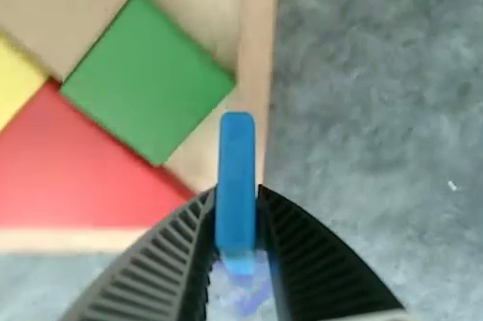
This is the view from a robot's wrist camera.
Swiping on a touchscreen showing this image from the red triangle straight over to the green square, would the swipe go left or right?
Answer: right
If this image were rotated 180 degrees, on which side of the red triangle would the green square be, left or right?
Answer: left
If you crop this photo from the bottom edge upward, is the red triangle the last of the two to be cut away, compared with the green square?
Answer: no
